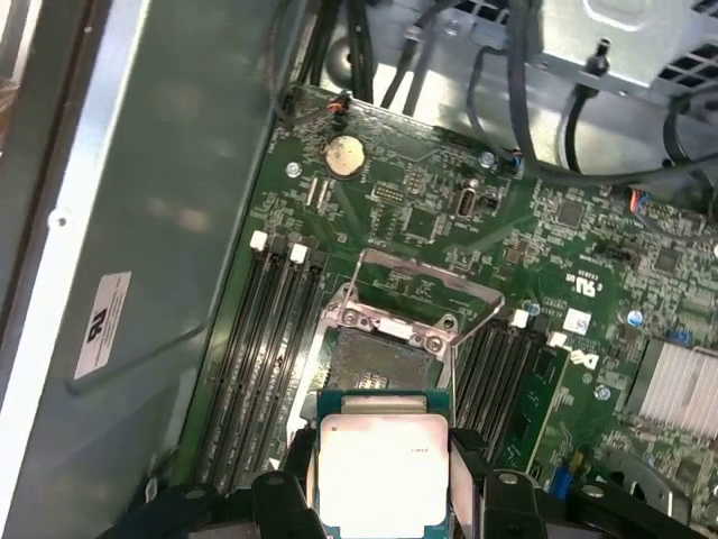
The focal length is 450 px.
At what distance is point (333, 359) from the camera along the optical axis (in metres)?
0.236

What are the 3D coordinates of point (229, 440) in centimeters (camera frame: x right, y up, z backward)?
(-7.0, -9.0, -24.1)

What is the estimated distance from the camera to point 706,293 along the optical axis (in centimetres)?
23.8

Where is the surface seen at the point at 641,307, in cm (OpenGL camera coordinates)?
(15.4, -1.7, -23.9)

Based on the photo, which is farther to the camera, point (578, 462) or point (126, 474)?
point (578, 462)

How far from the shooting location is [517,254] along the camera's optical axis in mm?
235

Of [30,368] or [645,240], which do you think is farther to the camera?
[645,240]

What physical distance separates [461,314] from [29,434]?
19.4 cm

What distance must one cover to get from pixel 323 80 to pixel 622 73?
0.151 m

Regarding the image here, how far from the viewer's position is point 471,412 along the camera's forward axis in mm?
239

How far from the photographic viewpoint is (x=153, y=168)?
0.129 meters

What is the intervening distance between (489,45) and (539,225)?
0.338ft

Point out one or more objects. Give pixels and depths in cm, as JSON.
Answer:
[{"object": "open socket", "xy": [385, 357], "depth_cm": 23.6}]

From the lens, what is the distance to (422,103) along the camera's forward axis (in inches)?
9.68

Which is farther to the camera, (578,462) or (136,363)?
(578,462)

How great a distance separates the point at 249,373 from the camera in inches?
9.38

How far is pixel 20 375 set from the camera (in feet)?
0.288

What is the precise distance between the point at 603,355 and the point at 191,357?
0.219 meters
